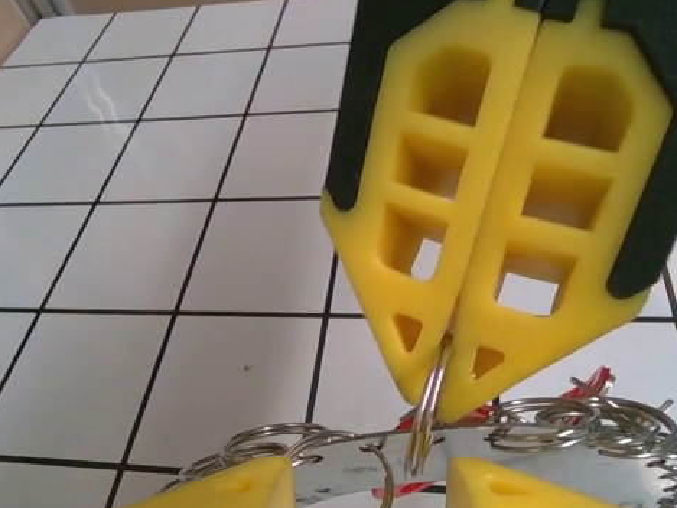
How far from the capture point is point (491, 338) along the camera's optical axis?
8.8 cm

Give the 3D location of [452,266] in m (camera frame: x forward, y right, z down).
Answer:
(0.087, 0.018, 0.002)

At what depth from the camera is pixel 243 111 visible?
496mm

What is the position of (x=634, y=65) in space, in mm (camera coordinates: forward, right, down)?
(74, 39, -25)

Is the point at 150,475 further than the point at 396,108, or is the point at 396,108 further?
the point at 150,475

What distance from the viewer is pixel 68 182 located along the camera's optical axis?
18.75 inches

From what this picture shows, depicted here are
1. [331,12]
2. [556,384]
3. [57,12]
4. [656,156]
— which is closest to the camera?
[656,156]

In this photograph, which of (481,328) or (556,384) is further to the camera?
(556,384)

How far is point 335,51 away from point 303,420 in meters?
0.355

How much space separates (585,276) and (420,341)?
0.089ft

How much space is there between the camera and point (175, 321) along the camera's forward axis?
1.205ft

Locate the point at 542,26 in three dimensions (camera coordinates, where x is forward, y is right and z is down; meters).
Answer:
(0.078, 0.028, -0.031)

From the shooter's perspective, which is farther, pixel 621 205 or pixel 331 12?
pixel 331 12

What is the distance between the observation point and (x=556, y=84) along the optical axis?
0.257ft

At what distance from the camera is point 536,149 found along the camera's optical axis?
8.0 cm

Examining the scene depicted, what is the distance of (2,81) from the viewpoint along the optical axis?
0.600 m

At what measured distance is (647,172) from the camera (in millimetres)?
76

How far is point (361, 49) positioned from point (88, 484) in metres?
0.303

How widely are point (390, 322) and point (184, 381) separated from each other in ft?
0.889

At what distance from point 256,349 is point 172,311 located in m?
0.069

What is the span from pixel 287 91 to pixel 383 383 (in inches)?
11.53

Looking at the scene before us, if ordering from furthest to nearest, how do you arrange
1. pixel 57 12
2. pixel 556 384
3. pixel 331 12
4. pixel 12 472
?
1. pixel 57 12
2. pixel 331 12
3. pixel 12 472
4. pixel 556 384

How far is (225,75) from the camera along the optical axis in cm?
53.7
